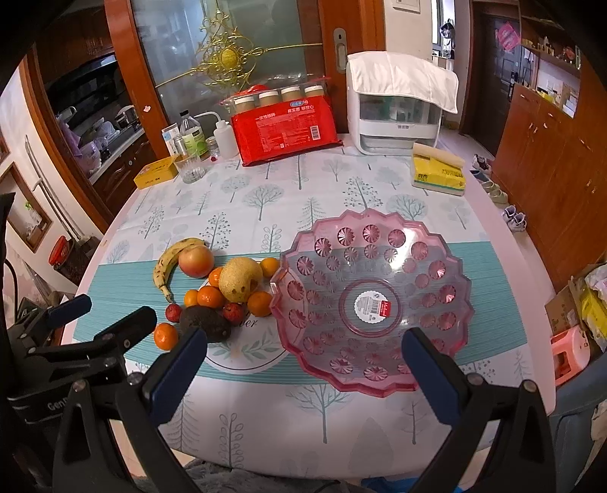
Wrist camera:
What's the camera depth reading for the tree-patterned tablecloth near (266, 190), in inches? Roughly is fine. 21
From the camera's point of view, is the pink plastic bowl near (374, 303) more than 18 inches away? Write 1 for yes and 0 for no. 0
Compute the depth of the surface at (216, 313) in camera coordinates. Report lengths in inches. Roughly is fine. 13
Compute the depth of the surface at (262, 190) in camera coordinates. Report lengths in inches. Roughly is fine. 21
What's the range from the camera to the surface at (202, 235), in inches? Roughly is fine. 19
